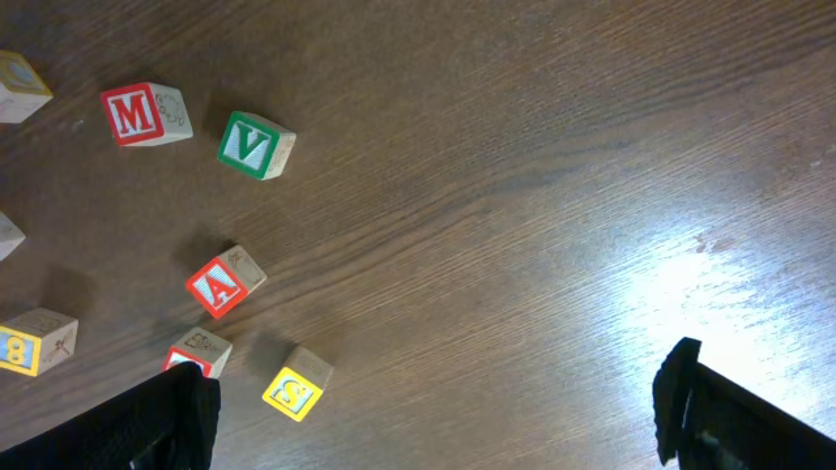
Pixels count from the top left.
### After mirroring the image horizontally, which of the two has the larger x coordinate, the block near (144, 105) or the cube near (291, 396)?
(1) the block (2) the cube
1

### From the camera's view, does putting your hand on the right side of the cube near (291, 396) and pushing move the cube near (291, 396) toward the block near (144, 105)?
(1) no (2) yes
2

